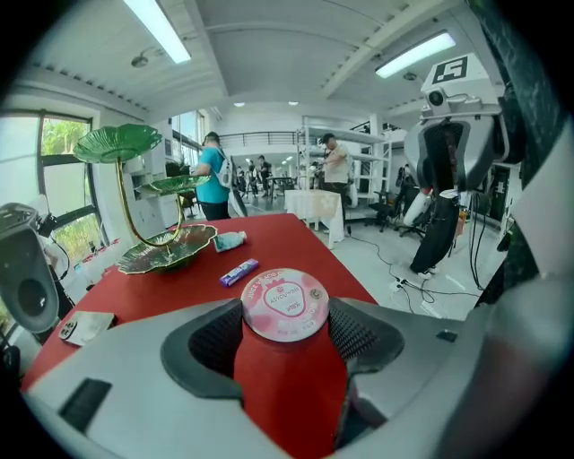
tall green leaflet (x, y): Not in frame.
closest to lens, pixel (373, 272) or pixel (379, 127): Pixel (373, 272).
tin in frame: Yes.
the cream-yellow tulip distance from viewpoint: No cream-yellow tulip in this image.
